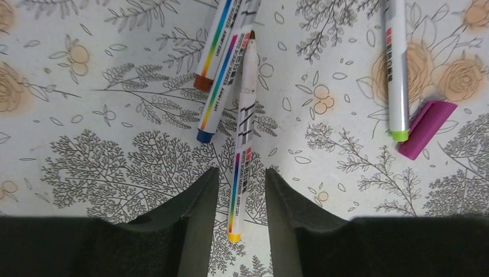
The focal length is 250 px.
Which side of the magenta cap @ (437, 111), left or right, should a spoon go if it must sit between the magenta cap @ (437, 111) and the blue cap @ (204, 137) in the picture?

Left.

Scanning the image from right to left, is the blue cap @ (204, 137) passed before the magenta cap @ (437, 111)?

No.

